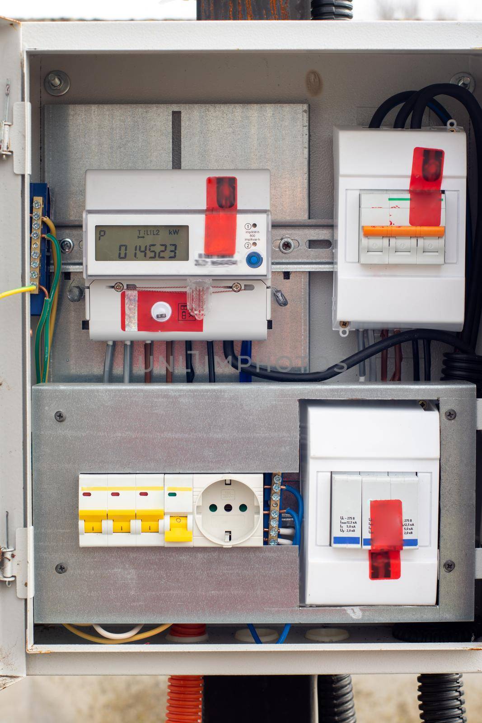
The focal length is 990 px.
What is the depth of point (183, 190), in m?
1.009
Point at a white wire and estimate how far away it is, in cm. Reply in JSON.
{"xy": [117, 634], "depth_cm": 98.9}
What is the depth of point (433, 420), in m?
0.966
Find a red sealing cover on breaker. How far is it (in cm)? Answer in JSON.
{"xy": [386, 539], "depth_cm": 95.8}
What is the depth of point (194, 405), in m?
0.963
